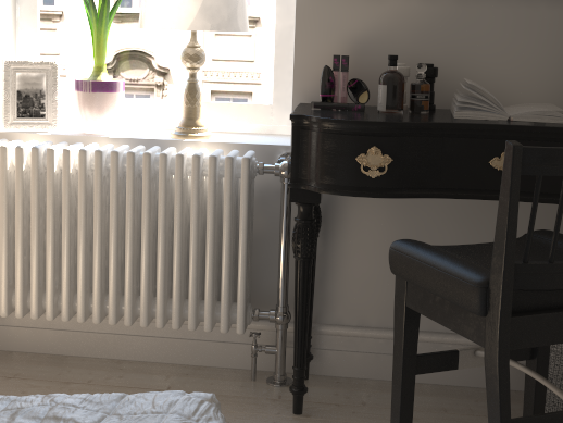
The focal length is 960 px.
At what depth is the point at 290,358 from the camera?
295 centimetres

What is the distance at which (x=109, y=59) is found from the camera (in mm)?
3098

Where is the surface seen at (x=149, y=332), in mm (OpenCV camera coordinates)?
(-409, 371, 2986)

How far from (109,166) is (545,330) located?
1.38m

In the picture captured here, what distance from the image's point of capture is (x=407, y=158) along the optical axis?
240 centimetres

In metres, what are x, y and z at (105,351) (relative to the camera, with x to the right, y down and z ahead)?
(-0.55, 0.43, 3.01)

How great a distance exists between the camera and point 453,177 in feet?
7.98

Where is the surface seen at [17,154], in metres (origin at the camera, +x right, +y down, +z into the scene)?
(-0.77, -0.16, 2.75)

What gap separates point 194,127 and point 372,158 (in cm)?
72

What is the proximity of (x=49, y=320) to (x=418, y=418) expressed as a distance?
110 cm

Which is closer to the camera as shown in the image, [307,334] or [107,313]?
[307,334]

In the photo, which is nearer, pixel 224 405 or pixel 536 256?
pixel 536 256

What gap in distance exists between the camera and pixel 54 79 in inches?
117

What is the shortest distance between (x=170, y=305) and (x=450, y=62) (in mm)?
1079

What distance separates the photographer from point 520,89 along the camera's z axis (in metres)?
2.75

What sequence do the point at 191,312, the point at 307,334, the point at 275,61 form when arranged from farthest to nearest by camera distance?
1. the point at 275,61
2. the point at 191,312
3. the point at 307,334

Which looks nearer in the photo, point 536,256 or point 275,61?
point 536,256

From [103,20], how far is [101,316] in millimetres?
896

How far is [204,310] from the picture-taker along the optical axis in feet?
9.17

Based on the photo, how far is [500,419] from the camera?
6.11 ft

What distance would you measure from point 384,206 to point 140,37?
3.16 ft

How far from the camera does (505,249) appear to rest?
1798 mm

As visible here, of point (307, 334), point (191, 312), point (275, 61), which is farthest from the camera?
point (275, 61)
